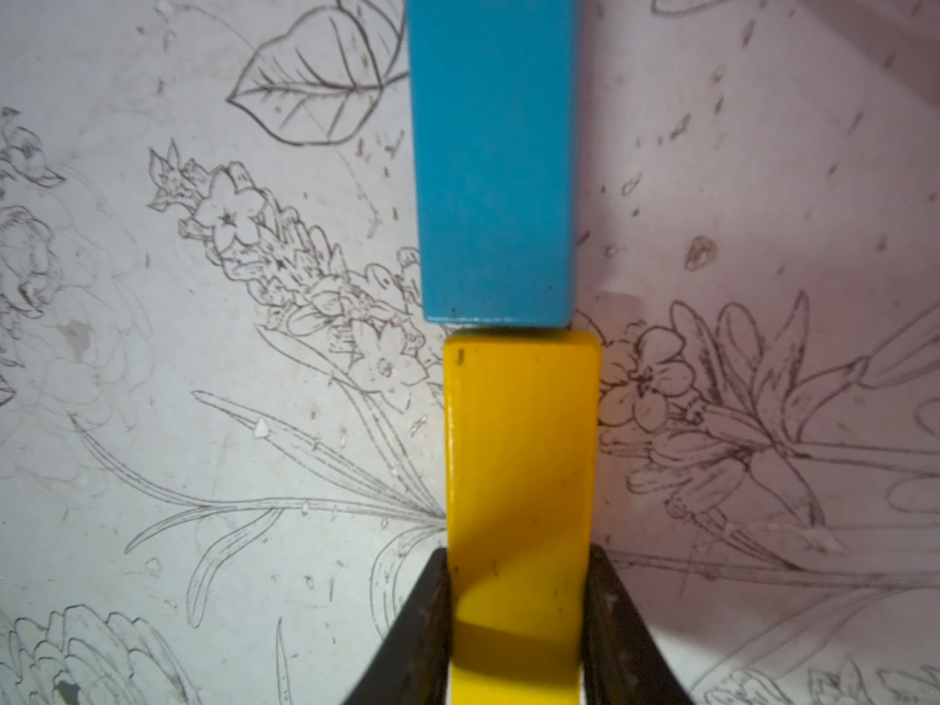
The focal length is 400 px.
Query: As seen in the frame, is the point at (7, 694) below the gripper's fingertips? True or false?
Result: True.
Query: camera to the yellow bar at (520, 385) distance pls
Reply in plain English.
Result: 75 millimeters, roughly.
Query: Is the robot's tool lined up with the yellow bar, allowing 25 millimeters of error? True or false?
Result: false
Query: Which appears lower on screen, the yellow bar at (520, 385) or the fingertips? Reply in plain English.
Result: The fingertips are lower in the camera image.
